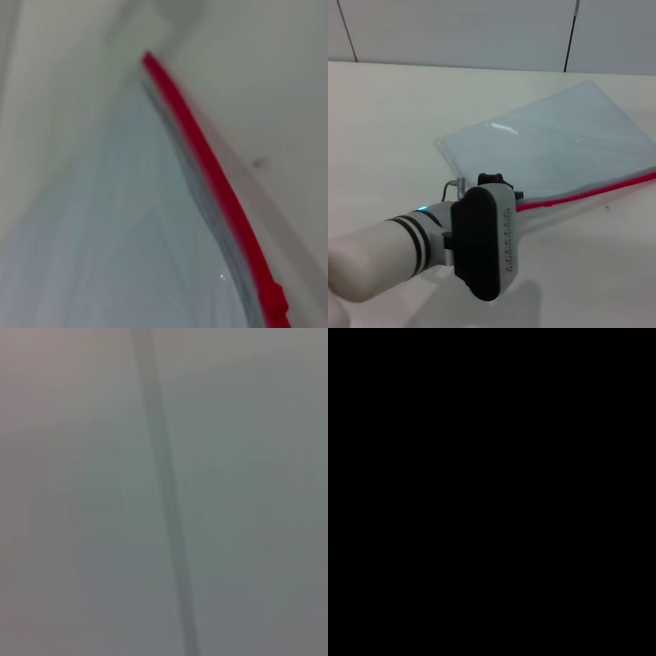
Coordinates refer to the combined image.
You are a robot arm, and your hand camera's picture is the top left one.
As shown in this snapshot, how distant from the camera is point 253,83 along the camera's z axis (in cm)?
29.7

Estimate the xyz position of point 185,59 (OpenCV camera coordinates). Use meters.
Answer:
(0.013, -0.065, 0.351)

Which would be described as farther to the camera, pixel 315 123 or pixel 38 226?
pixel 38 226

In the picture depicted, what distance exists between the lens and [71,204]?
1.306ft

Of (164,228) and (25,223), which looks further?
(25,223)

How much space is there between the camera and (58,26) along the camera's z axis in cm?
51.8

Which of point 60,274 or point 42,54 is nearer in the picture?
point 60,274

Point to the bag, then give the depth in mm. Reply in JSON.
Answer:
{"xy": [113, 276], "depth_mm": 332}

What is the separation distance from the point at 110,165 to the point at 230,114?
0.11 m

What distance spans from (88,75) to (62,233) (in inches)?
5.23

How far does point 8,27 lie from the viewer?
57.4 centimetres

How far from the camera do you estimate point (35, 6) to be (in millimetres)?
569

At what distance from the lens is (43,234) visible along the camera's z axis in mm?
410

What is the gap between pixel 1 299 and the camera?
417mm

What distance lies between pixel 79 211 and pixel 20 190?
92 mm

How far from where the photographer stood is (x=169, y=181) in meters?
0.33

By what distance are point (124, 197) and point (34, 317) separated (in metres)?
0.11

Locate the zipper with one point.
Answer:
(223, 202)

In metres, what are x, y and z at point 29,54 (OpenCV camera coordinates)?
(-0.132, -0.107, 0.538)
